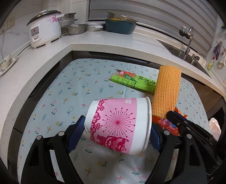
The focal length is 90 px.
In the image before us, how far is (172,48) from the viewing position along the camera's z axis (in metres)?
0.677

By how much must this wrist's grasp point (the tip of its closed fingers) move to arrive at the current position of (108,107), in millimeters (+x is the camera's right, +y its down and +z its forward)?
(-6, -14, -18)

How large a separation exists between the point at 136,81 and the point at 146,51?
182 millimetres

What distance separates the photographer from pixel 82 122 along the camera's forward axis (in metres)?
0.101

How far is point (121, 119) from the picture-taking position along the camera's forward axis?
9.9cm

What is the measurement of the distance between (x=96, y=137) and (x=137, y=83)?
0.212 meters

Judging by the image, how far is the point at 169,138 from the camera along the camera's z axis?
0.198 feet

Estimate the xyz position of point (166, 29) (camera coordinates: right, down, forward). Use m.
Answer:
(0.576, -0.685, 0.629)

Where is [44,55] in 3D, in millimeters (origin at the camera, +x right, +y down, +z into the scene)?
(-293, -152, 259)

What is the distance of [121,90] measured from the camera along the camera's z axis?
0.266 meters

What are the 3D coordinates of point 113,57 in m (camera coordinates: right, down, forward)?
(-0.002, -0.158, 0.385)

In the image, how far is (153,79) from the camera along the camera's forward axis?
318 mm

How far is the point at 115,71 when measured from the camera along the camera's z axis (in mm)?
329

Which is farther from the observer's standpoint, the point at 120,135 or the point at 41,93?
the point at 41,93

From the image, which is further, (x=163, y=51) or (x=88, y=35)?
(x=88, y=35)

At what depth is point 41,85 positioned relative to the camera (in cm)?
22.5

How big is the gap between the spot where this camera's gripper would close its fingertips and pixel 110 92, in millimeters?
129

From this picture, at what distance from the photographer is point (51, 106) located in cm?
20.3

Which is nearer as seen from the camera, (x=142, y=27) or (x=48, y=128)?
(x=48, y=128)

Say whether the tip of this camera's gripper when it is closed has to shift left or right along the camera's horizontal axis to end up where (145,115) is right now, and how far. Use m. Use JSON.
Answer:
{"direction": "right", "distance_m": 0.038}

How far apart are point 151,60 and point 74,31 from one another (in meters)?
0.547

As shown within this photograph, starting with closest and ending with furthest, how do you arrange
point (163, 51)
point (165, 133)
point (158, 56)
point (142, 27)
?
point (165, 133)
point (158, 56)
point (163, 51)
point (142, 27)

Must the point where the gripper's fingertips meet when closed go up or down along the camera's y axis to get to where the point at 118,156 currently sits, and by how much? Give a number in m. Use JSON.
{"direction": "down", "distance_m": 0.097}

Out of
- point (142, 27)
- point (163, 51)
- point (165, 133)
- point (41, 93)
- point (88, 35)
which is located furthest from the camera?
point (142, 27)

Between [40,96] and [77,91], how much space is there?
145 millimetres

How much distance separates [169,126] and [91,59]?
16.21 inches

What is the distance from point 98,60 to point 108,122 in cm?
34.8
